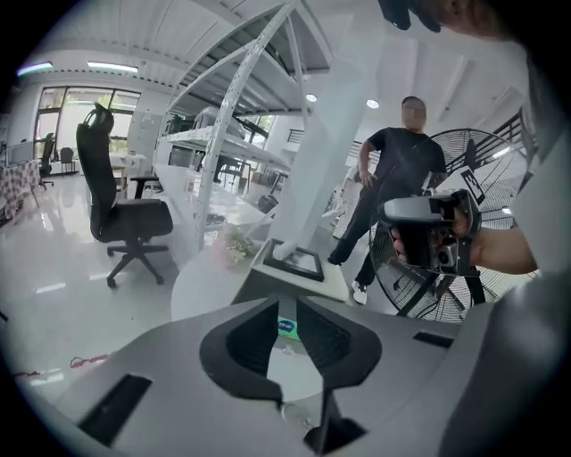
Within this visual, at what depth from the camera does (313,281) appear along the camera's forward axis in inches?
12.17

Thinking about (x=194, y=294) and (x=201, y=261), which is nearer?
(x=194, y=294)

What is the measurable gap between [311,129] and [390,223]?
73.9 cm

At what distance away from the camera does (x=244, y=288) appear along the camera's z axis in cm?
28.6

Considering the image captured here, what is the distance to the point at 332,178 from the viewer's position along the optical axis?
71.2 centimetres

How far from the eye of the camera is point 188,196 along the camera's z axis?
73.2 cm

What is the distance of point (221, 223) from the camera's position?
690mm

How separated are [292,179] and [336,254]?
777mm

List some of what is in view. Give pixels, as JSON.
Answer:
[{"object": "person", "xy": [402, 170]}, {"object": "package", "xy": [288, 326]}]

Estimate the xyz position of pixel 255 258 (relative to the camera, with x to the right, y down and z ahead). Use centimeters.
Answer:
(-7.0, 7.0, 31.1)

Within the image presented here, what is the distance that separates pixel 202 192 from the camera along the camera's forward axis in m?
0.456

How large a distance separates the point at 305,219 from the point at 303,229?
0.216 ft

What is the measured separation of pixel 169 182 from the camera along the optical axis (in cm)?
100.0

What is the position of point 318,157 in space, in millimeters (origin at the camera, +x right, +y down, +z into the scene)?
(175, -380, 655)

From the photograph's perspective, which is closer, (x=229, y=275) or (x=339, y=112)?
(x=229, y=275)

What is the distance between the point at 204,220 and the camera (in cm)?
51.0

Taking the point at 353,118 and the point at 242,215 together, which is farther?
the point at 242,215

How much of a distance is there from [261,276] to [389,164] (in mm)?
1030
